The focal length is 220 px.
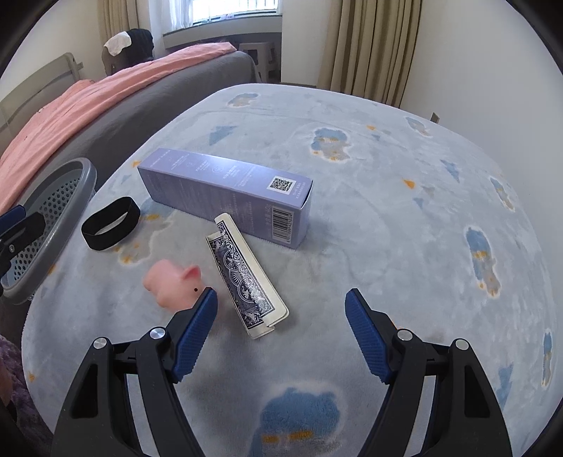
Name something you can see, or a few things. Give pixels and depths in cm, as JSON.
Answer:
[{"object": "patterned rug", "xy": [387, 176], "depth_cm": 21.6}, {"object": "pink pig toy", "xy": [174, 285], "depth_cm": 11.0}, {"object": "purple carton", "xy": [225, 192], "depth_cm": 13.8}, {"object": "playing-card box", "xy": [245, 278], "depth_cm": 12.8}]

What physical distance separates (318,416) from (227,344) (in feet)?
0.238

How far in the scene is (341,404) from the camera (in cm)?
9.6

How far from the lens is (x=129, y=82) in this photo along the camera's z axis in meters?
0.385

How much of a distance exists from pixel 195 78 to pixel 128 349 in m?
0.793

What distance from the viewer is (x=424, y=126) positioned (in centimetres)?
33.0

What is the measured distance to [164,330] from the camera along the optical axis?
0.071 m

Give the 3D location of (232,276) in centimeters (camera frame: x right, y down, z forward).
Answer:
(-3.1, 2.6, 12.9)

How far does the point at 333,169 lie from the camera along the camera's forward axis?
8.54 inches

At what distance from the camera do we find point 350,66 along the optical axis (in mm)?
1229

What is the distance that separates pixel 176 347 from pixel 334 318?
9.8 centimetres

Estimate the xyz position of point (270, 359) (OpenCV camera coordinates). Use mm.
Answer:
(-7, 74, 113)

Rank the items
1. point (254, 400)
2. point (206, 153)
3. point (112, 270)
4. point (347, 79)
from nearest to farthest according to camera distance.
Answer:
1. point (254, 400)
2. point (112, 270)
3. point (206, 153)
4. point (347, 79)

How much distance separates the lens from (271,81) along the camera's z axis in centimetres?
167.3

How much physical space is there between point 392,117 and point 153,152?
1.319 ft

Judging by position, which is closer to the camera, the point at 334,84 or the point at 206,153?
the point at 206,153

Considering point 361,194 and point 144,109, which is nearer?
point 361,194

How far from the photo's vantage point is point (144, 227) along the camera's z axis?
0.167 m
